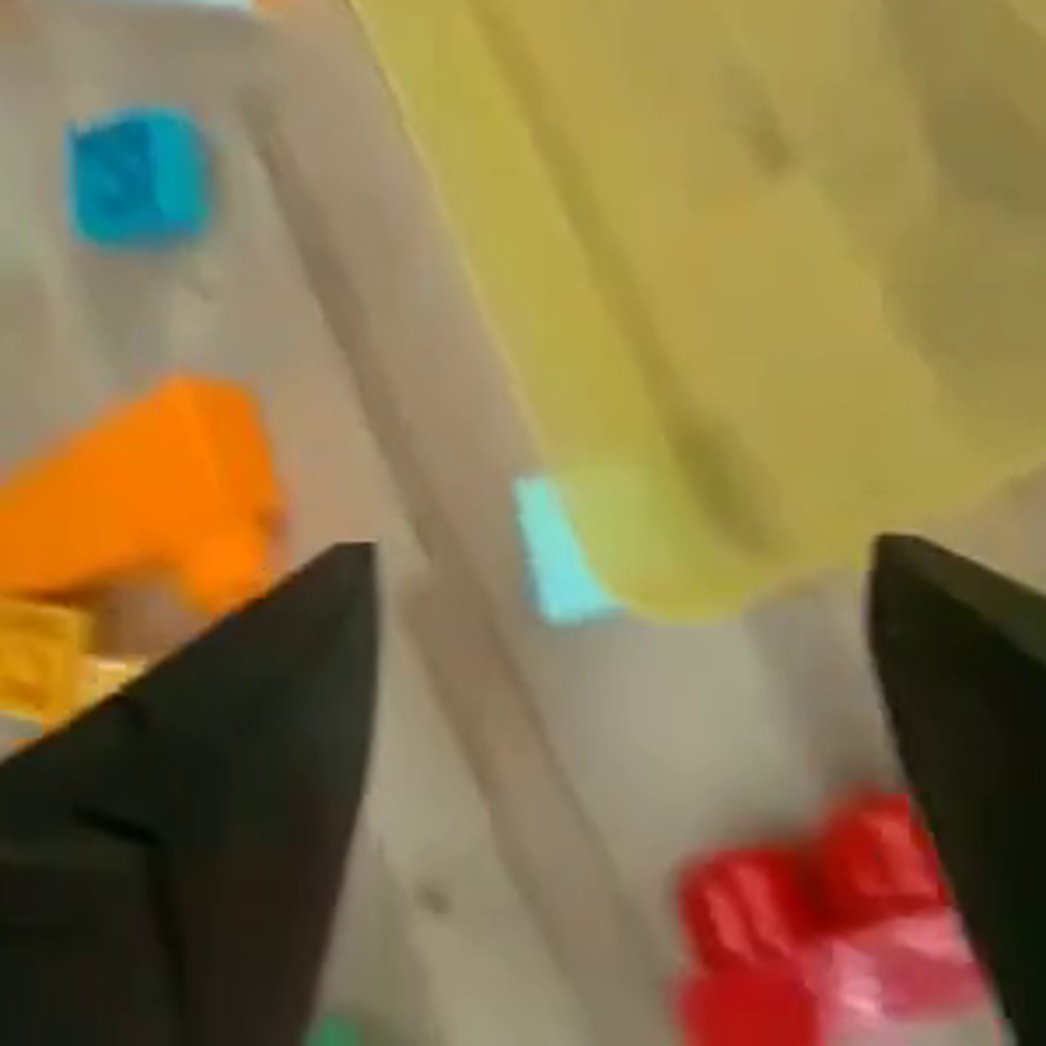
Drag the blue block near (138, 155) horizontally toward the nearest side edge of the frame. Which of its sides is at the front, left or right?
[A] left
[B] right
[A]
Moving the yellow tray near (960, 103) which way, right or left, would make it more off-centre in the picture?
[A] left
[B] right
[B]
